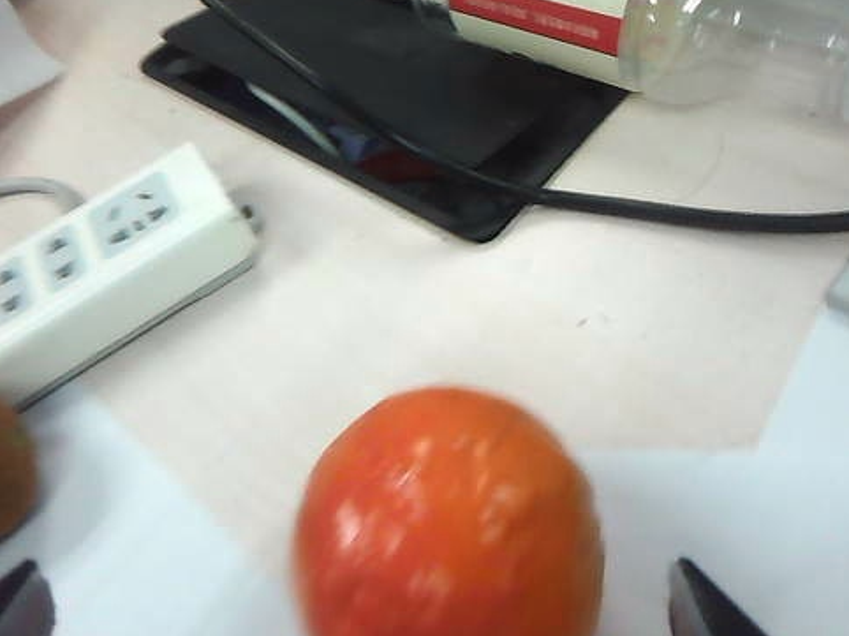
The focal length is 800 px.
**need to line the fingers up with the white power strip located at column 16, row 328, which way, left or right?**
Left.

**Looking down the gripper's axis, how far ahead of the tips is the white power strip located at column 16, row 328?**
177 millimetres.

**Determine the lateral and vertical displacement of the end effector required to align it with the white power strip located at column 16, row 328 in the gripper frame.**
150 millimetres to the left; 98 millimetres down.

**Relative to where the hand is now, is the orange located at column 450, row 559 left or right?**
Right.

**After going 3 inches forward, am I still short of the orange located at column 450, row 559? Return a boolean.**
False

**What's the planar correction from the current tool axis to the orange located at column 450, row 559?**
12 millimetres to the right; 58 millimetres down.

